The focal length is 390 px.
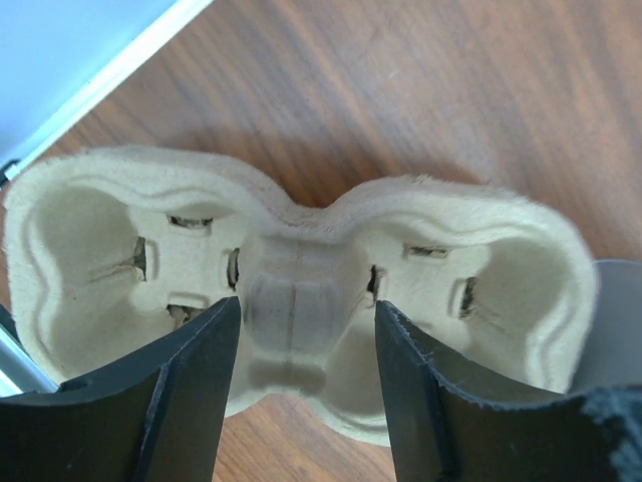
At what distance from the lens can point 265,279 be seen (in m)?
0.127

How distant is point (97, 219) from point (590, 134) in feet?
0.736

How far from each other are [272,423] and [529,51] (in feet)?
0.810

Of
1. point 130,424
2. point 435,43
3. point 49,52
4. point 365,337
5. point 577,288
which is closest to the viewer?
point 130,424

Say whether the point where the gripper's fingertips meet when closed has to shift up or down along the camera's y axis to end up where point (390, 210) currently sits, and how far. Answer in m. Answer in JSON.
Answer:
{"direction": "up", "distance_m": 0.035}

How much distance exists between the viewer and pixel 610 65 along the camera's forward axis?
177 mm

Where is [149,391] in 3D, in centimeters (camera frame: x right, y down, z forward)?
(-3.3, 2.7, 7.2)

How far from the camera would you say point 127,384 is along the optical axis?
0.238 feet

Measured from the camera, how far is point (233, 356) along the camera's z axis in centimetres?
13.9

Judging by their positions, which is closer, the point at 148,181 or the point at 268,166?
the point at 148,181

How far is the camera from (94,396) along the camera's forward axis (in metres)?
0.064

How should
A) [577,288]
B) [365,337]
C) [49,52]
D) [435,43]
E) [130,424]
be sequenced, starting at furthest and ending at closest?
[49,52], [435,43], [365,337], [577,288], [130,424]

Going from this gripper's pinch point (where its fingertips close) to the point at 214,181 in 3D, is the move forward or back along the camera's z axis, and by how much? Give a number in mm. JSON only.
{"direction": "back", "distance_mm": 19}

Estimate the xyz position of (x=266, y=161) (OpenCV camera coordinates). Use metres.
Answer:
(-0.031, -0.042, 0.200)

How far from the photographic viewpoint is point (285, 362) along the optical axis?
13.7cm

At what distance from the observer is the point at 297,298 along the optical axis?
0.415ft

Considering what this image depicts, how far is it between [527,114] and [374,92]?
7.4 cm

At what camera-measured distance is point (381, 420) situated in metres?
0.142

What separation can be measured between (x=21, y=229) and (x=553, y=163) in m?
0.227

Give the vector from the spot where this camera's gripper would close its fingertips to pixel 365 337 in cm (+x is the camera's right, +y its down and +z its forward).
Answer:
(2.3, 1.2, 0.5)

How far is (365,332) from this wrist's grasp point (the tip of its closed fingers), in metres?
0.026

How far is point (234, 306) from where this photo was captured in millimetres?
140

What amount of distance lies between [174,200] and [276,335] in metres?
0.059

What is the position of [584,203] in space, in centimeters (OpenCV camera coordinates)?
(12.9, -2.0, 19.4)

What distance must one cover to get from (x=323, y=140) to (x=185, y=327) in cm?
11.9

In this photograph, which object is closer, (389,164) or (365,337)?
(365,337)

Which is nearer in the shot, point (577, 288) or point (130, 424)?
point (130, 424)
